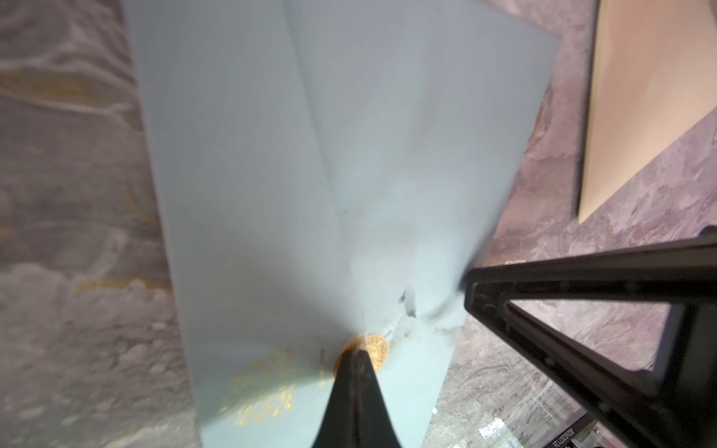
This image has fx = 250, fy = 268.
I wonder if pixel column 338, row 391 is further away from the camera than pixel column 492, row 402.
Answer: no
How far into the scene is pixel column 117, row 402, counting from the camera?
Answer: 66mm
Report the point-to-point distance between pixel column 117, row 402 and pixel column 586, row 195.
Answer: 192mm
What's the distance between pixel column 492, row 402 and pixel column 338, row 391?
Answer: 178mm
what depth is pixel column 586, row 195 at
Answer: 122mm
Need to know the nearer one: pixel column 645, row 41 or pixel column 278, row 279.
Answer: pixel column 278, row 279
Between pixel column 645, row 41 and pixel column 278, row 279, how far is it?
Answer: 157mm
